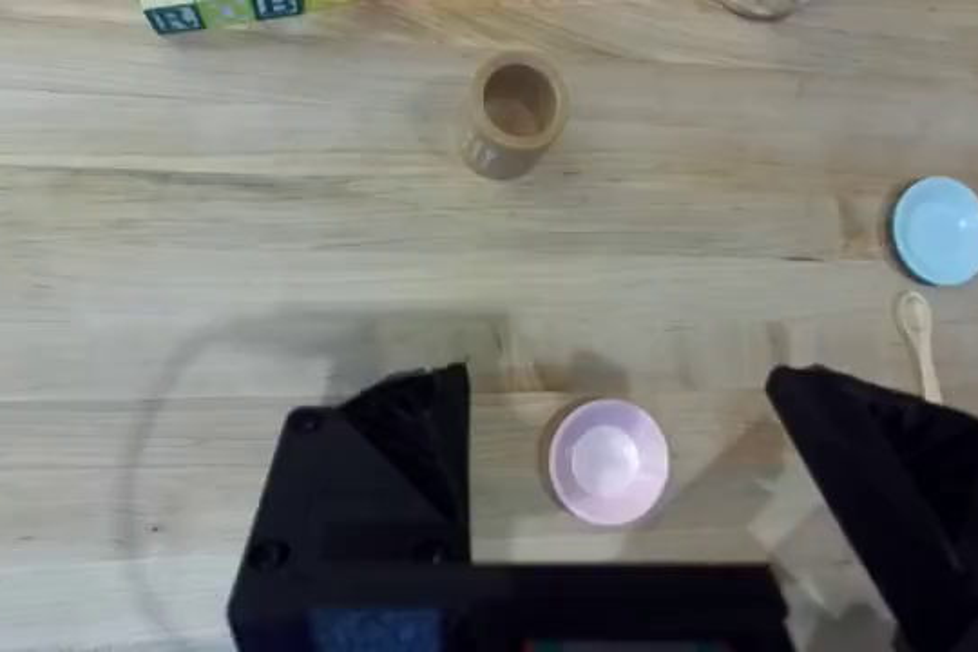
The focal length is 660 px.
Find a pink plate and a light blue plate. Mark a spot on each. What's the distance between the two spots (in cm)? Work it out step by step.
Pink plate: pixel (607, 460), depth ≈ 42.7 cm
Light blue plate: pixel (942, 230), depth ≈ 48.1 cm
Offset across the image ≈ 30.0 cm
Depth offset = 48.1 − 42.7 = 5.4 cm
Distance = √(offset across the image² + depth offset²) = √(30.0² + 5.4²) = 30.5 cm
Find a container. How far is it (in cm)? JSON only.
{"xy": [517, 113], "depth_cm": 41.9}
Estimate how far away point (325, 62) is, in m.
0.422
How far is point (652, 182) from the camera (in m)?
0.452
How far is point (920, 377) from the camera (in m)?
0.472
